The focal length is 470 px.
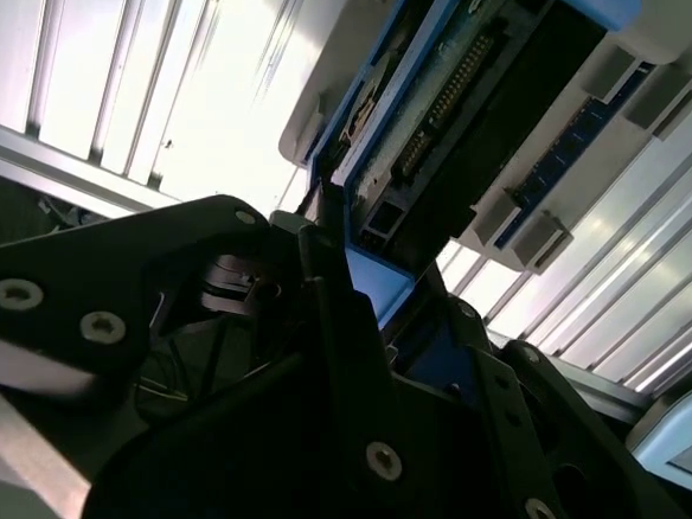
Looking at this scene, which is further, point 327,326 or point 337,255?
point 337,255

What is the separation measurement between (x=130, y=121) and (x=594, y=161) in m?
0.305

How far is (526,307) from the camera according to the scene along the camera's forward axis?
15.22 inches

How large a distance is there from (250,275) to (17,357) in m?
0.054

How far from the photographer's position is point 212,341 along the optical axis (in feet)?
4.621

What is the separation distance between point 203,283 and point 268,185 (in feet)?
0.742

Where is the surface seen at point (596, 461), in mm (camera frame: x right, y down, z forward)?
(51, 41, 96)

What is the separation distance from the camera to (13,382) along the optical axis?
63mm

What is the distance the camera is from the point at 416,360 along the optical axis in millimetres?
127

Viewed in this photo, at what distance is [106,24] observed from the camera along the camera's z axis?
0.871ft

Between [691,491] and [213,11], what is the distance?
2.095 ft

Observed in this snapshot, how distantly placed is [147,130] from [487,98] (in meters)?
0.256

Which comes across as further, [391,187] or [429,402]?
[391,187]

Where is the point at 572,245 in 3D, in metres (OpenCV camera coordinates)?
(0.171, -0.010, 0.355)

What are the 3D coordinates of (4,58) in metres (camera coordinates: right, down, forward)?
(-0.204, -0.120, 0.273)

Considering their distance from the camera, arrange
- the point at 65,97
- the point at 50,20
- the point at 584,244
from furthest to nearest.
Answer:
the point at 584,244 → the point at 65,97 → the point at 50,20

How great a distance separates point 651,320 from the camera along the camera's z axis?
0.397 meters

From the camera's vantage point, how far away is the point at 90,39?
0.886ft

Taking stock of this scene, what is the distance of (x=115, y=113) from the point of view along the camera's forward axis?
0.294 m

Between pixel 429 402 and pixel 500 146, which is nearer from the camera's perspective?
pixel 429 402

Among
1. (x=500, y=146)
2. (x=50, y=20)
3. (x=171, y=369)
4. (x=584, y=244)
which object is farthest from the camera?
(x=171, y=369)

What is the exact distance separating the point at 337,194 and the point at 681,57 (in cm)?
26.1

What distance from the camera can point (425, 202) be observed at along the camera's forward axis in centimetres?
12.1
